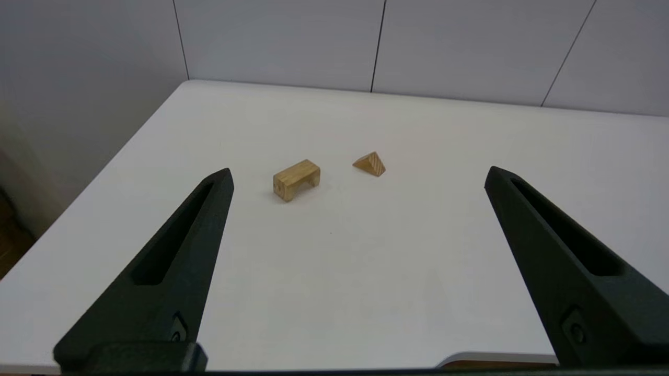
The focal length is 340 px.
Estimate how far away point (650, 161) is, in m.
0.618
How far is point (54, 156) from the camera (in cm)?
87.2
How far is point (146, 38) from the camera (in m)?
0.669
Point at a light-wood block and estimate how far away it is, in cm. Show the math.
Pixel: (303, 173)
Edges: (274, 192), (318, 167)
Size in the image = √((318 - 274)² + (192 - 167)²) = 51 px
True size ≈ 6.8 cm
Distance from the camera = focal length · true size / size in the image = 340 · 6.8 / 51 = 45.3 cm
